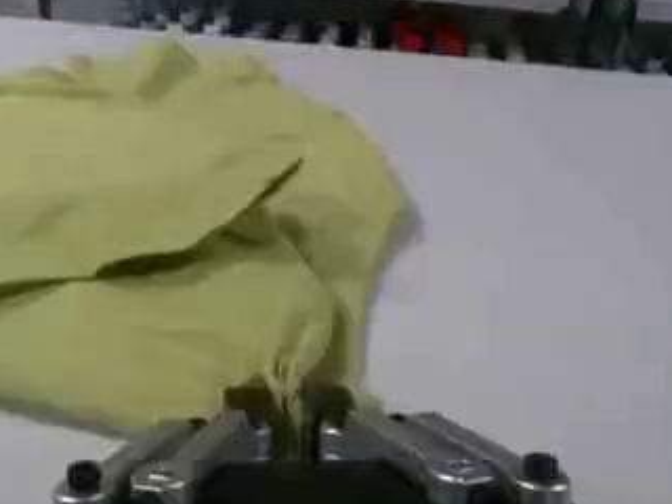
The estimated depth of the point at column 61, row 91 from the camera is 0.44 meters.
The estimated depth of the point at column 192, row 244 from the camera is 0.29 meters.
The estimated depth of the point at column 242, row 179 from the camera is 0.33 meters.
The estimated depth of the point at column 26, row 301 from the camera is 0.26 meters.
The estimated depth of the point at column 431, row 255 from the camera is 0.32 meters.
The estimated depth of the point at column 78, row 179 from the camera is 0.34 meters.
